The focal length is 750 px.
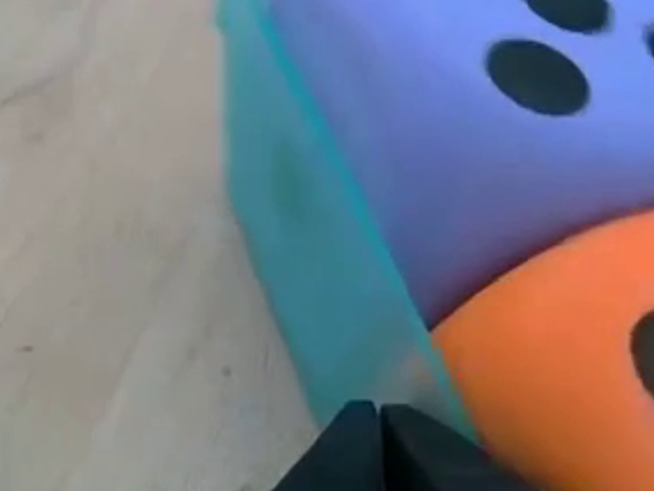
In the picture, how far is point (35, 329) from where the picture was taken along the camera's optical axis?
16.2cm

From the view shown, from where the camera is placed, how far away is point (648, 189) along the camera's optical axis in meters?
0.11

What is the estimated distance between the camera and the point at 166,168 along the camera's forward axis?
197mm

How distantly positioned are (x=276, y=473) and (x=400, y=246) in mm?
65

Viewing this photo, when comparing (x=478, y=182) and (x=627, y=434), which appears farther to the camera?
(x=478, y=182)

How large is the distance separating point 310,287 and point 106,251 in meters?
0.06

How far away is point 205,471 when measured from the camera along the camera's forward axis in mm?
152

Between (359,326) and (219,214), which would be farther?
(219,214)

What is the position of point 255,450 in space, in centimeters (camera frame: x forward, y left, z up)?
(15.7, 1.5, -4.4)

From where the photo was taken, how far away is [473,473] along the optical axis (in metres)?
0.08

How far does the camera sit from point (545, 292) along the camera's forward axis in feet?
0.33

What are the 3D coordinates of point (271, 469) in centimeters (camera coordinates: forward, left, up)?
(15.6, 1.2, -4.8)

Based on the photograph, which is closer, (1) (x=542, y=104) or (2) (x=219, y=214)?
(1) (x=542, y=104)

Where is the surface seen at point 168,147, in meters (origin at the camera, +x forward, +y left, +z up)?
(0.201, 0.043, 0.026)

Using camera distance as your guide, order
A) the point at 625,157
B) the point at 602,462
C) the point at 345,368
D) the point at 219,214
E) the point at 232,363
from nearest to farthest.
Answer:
1. the point at 602,462
2. the point at 625,157
3. the point at 345,368
4. the point at 232,363
5. the point at 219,214

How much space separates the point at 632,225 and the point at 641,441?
34 millimetres

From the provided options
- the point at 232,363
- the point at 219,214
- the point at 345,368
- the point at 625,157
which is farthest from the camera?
the point at 219,214

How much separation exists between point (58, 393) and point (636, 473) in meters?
0.12

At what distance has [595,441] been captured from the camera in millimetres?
87

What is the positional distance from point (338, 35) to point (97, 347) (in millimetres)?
87

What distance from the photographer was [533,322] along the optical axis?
0.319ft

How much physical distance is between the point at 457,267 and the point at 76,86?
136mm

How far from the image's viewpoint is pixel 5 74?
0.20 m
